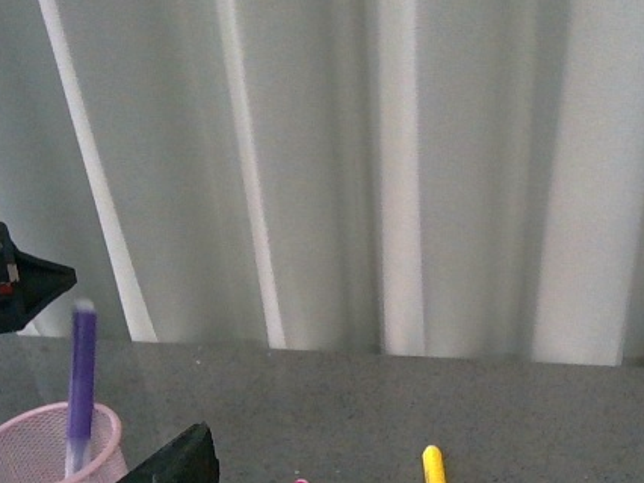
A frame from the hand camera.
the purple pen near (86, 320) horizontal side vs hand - left
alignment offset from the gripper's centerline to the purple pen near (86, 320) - left by 22 centimeters and down by 14 centimeters
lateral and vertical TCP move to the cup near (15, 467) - left by 26 centimeters and down by 21 centimeters
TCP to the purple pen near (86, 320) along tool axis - 27 centimeters
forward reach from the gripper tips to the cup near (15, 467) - 20 centimeters
